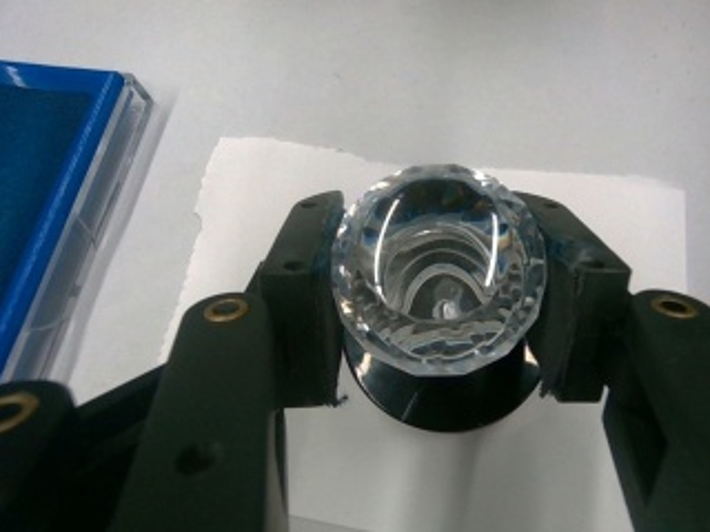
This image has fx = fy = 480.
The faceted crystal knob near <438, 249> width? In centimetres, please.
4.0cm

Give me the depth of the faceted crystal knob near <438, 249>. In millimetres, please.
95mm

